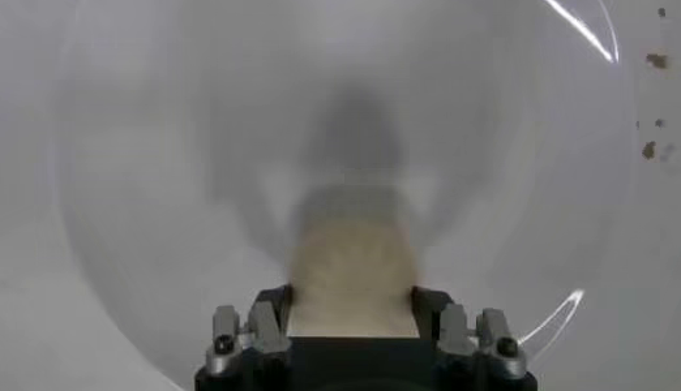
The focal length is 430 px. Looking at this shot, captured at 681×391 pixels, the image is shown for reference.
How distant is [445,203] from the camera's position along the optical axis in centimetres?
25.8

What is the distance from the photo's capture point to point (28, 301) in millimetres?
236

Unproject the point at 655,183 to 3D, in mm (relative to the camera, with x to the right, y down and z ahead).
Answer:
(202, -8, 277)

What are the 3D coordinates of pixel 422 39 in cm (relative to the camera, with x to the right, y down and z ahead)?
(4.6, -8.9, 24.5)

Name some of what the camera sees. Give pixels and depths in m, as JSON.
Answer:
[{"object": "baozi", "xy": [352, 261], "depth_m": 0.241}]

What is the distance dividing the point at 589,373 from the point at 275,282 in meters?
0.213

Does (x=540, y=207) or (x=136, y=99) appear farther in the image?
(x=540, y=207)

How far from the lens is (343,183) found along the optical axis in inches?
9.82

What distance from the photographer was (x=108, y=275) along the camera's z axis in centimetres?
21.5

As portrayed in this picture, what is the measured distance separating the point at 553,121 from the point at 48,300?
309 mm

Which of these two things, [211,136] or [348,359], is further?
[211,136]

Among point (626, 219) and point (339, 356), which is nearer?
point (339, 356)

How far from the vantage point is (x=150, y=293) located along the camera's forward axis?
0.722 feet

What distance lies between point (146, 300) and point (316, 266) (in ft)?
0.297

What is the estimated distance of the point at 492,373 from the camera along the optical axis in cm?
14.7

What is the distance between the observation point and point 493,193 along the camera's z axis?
259 millimetres

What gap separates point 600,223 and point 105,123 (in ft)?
0.924

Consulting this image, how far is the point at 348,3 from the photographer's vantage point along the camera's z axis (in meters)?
0.238
